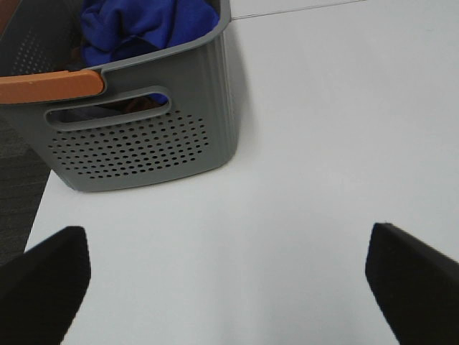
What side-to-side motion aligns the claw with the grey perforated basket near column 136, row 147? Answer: left: 96 millimeters
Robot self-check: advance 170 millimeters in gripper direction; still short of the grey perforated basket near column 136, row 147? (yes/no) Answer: yes
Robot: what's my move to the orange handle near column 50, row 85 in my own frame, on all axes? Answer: left: 147 millimeters, then up: 22 millimeters, then forward: 203 millimeters
